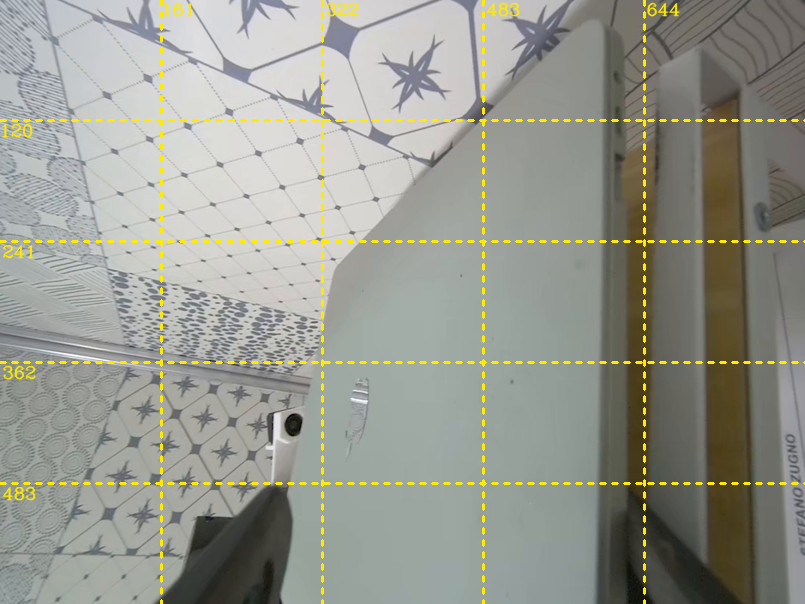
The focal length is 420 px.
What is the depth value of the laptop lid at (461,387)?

14.6 centimetres.

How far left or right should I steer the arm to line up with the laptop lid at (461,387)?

It's 0.7 centimetres to the right.

